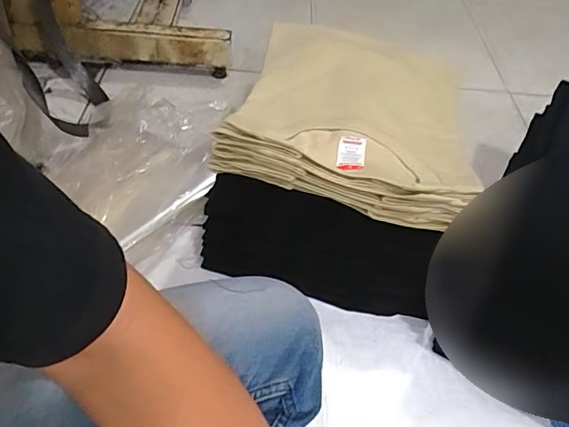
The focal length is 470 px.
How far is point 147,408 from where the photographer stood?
29.9cm

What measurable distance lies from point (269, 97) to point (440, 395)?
15.96 inches

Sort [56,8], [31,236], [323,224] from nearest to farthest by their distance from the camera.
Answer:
[31,236]
[323,224]
[56,8]

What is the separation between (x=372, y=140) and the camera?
54.0 cm

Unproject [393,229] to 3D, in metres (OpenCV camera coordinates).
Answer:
(0.113, 0.017, 0.494)

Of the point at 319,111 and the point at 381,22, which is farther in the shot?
the point at 381,22

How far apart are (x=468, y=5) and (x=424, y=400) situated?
86.3 cm

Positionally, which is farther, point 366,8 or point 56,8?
point 366,8

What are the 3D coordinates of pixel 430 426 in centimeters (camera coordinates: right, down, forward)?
(15.5, 22.6, 50.3)

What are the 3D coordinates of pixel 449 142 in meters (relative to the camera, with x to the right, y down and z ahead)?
(0.204, -0.088, 0.585)

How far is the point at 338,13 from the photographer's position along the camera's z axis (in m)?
1.203

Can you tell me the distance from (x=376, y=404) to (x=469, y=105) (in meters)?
0.578

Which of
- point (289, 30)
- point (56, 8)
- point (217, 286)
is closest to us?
point (217, 286)

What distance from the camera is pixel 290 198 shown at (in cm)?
50.6

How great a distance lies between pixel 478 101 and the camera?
0.874m

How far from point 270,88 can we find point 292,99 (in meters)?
0.039

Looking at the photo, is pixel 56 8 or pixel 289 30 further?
pixel 56 8

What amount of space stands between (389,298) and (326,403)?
0.451ft

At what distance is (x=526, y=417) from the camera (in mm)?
511

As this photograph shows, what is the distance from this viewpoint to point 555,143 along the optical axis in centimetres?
62.1

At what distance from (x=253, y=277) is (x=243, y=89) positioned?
0.530 m

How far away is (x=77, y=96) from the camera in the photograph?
83.5 centimetres

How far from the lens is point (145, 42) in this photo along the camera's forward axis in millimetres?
824
